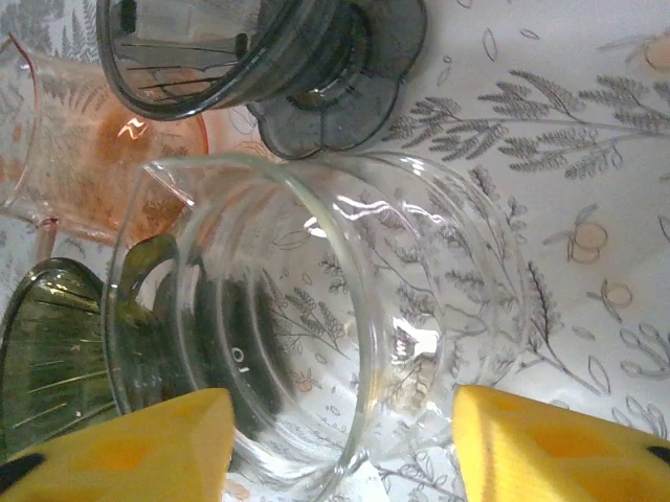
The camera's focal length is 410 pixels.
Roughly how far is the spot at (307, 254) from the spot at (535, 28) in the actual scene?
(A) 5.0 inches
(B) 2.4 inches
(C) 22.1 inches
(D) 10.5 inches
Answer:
(A) 5.0 inches
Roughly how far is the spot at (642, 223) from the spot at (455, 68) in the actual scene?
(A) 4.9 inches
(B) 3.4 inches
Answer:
(B) 3.4 inches
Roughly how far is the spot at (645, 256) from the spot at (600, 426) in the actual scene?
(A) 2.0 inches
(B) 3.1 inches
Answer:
(B) 3.1 inches
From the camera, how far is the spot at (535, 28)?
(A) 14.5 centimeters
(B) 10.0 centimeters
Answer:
(A) 14.5 centimeters
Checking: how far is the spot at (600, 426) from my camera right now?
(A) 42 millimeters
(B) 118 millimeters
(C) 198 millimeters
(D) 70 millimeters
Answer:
(D) 70 millimeters
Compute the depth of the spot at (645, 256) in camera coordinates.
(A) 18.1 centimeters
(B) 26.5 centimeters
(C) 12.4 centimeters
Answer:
(C) 12.4 centimeters
